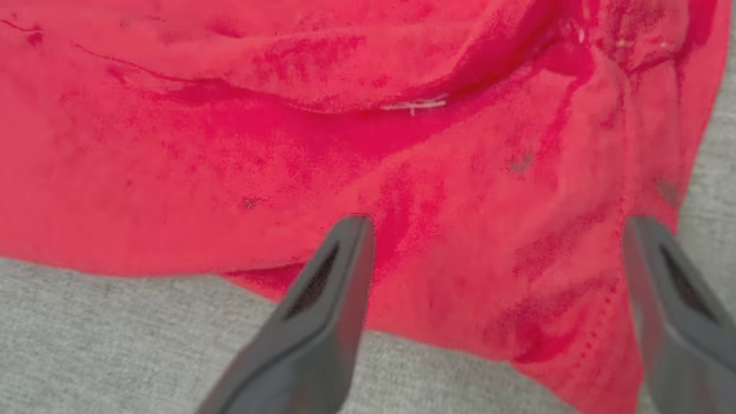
The spot at pixel 26,58 or the spot at pixel 426,312: which one is nearer the camera?
spot at pixel 426,312

Say which is nearer to the lens: the spot at pixel 587,76 or the spot at pixel 268,374.
spot at pixel 268,374

Work out how far the spot at pixel 31,30 is from the camera's viewpoint. Measure in m.
0.21

